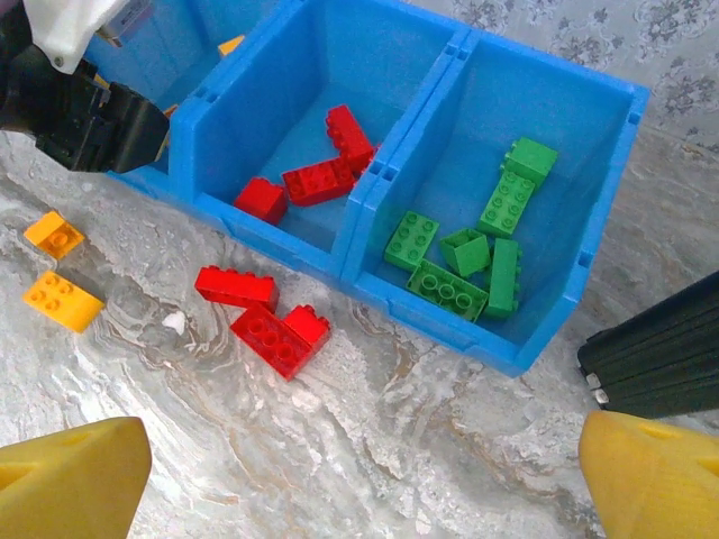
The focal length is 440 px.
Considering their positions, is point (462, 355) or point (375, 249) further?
point (462, 355)

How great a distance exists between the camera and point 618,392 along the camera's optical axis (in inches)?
12.19

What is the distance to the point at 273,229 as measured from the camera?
1.162ft

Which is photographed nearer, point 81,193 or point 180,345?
point 180,345

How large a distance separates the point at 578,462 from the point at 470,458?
8.3cm

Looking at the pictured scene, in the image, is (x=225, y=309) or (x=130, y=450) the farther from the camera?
(x=225, y=309)

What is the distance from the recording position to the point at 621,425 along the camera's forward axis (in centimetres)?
8.1

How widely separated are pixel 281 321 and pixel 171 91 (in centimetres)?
30.8

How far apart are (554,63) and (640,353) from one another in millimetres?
234

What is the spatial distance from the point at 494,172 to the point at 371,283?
198 millimetres

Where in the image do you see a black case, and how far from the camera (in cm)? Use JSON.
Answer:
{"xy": [657, 349], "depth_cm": 26.0}

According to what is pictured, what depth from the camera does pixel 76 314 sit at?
0.36m

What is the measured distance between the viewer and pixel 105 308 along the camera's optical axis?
384 mm

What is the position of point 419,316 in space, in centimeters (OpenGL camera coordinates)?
(4.3, -3.4, -32.5)

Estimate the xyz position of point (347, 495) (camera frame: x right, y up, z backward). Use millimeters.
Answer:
(-10, -169, -326)

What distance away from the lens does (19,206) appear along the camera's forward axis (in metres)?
0.42

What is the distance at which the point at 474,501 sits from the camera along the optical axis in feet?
1.06

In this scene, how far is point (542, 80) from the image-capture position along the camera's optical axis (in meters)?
0.36
